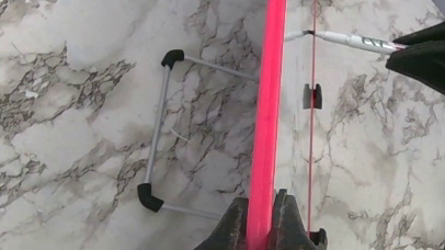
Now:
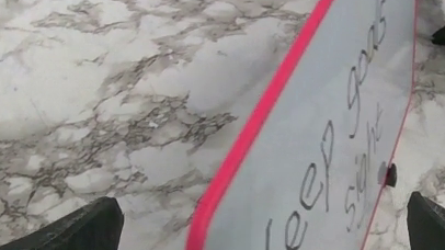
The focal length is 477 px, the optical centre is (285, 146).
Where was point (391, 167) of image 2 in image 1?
[316, 88]
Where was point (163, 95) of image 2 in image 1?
[33, 53]
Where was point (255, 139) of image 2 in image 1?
moved
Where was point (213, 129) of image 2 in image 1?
[110, 85]
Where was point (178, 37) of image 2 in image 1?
out of view
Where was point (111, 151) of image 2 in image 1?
out of view
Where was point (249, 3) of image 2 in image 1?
out of view
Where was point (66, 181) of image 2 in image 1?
out of view
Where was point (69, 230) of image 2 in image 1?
on the gripper
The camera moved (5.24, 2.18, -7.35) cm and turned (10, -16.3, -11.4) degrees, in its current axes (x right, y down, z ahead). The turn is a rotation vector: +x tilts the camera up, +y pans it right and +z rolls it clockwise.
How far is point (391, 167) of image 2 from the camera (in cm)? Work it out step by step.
Match in image 1: (316, 88)
Lens distortion: small
Without the rotation = (316, 88) rotated by (-10, 16.3, 11.4) degrees = (461, 192)
Disparity in x = 461 - 391 = 70 px
Pixels from centre = 461 - 285 = 176 px
Depth = (focal length * move right - pixels from centre * move ahead) / disparity = (477 * 5.24 - 176 * (-7.35)) / 70 = (2499.48 - (-1293.6)) / 70 = 3793.08 / 70 = 54.2 cm
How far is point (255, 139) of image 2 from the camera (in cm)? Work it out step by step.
Match in image 1: it moved, so can't triangulate
Depth by eye: about 20.1 cm
